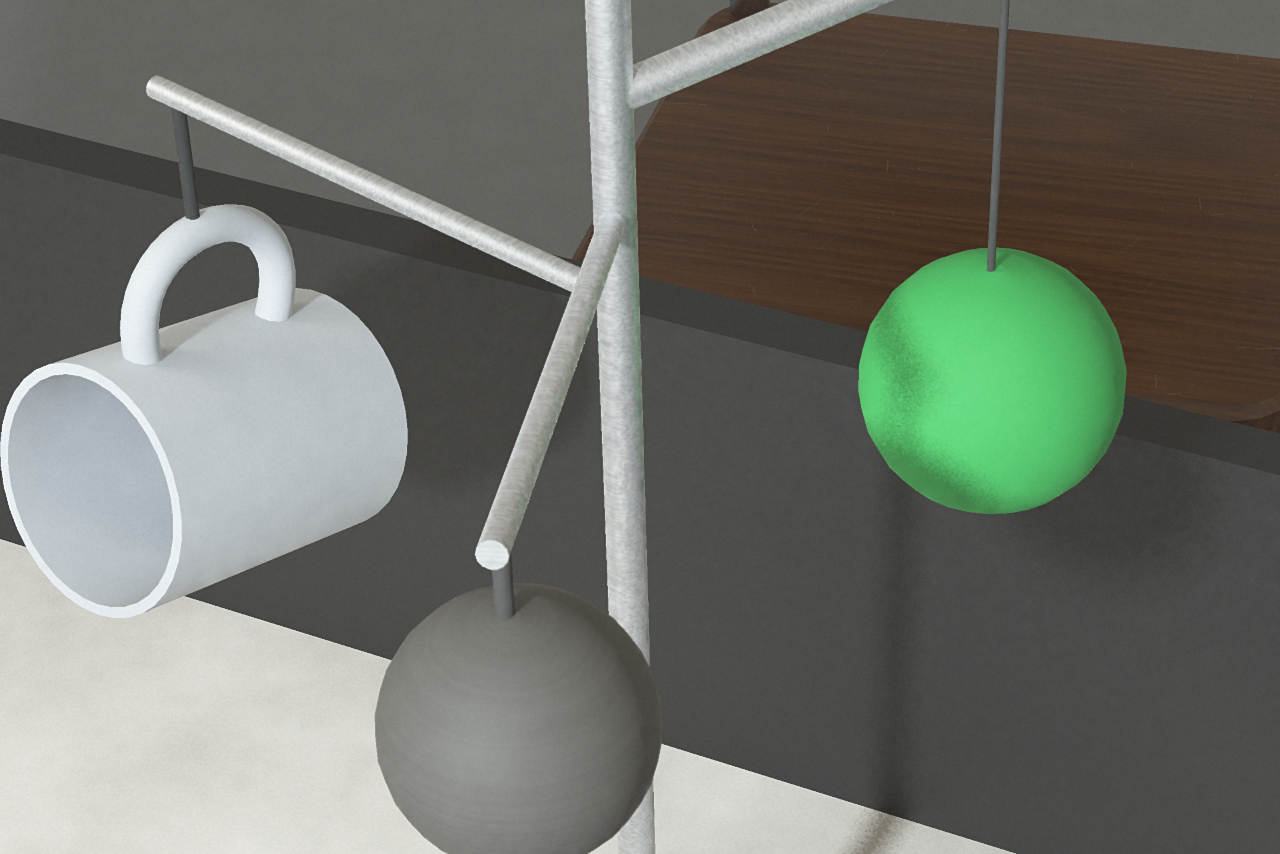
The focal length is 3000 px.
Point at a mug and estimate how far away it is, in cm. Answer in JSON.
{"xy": [223, 423], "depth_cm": 78.1}
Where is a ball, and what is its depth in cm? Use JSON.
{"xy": [518, 725], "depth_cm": 55.0}
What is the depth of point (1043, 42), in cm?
201.8
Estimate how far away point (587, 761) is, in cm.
55.4
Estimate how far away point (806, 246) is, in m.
1.82
